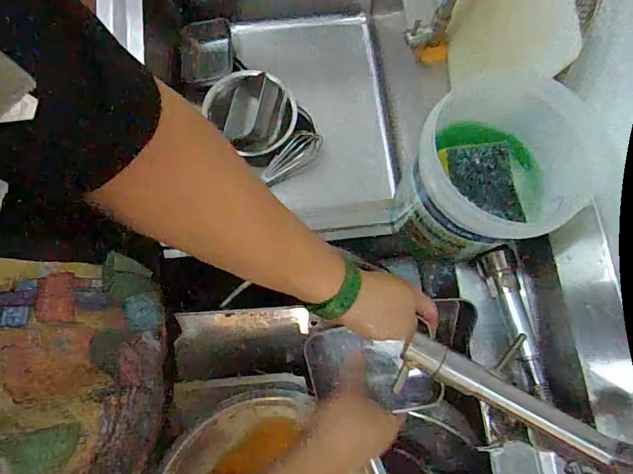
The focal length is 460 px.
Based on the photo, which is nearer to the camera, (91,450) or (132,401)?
(91,450)

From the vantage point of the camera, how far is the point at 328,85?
984mm

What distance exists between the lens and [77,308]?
28.5 cm

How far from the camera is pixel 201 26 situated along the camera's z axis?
941 millimetres

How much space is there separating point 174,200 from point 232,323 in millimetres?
302

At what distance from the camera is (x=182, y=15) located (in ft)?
2.994

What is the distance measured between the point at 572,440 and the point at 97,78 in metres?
0.435

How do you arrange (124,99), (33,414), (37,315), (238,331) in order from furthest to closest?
(238,331) → (124,99) → (37,315) → (33,414)

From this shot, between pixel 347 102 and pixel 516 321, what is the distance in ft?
1.958

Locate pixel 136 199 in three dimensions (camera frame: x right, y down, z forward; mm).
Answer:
(-126, -26, 323)

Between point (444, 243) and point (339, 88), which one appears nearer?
point (444, 243)

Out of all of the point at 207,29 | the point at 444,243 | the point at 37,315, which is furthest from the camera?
the point at 207,29

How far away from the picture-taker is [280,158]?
88.3 cm

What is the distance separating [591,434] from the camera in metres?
0.368

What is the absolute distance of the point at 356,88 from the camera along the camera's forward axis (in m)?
0.973

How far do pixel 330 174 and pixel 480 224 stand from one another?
0.579 m

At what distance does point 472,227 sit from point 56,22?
36.8cm

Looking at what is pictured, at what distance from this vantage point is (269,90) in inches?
33.97

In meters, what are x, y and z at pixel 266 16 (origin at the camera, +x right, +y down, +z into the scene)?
(-0.105, -0.461, 0.961)

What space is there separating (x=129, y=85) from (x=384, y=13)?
31.75 inches

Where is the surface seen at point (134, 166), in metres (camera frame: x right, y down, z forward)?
(-0.122, -0.048, 0.309)

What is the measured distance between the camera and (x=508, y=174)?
19.57 inches

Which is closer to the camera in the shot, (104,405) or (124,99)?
(104,405)
